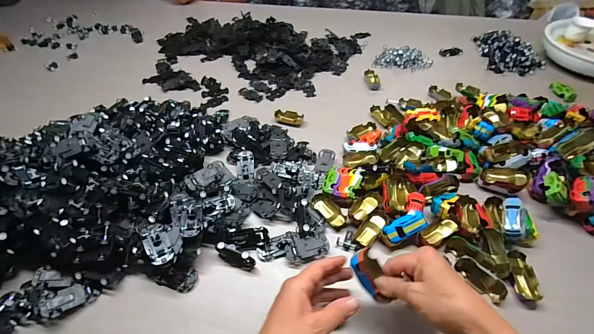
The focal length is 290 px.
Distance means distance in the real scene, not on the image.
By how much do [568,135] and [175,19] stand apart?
111.1cm

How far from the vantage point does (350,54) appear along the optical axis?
815 millimetres

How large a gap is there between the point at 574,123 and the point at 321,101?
0.47m

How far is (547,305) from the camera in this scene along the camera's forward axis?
56.5 cm

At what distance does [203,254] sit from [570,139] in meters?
0.63

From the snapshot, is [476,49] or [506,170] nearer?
[506,170]

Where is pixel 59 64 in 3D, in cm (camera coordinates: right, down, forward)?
(-67.7, -29.3, 82.9)

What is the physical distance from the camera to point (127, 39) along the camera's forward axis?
0.92 metres

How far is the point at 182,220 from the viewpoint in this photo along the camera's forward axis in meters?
0.43

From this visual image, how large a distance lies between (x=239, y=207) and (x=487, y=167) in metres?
0.44

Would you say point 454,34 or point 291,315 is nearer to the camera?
point 291,315

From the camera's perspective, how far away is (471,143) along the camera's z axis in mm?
534

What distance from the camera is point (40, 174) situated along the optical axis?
42.6cm

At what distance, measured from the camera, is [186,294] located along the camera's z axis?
401 millimetres

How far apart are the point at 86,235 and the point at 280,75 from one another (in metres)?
0.54

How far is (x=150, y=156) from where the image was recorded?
49.3 cm

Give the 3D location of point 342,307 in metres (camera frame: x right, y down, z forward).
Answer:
(0.048, 0.148, 0.307)

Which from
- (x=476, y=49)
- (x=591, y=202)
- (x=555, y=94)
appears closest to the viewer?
(x=591, y=202)

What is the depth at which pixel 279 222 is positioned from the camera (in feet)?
1.56

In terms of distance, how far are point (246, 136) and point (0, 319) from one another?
1.418ft

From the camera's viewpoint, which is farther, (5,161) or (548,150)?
(548,150)

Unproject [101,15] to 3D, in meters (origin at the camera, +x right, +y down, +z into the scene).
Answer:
(-0.711, -0.551, 1.062)

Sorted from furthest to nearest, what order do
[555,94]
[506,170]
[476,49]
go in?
[476,49], [555,94], [506,170]
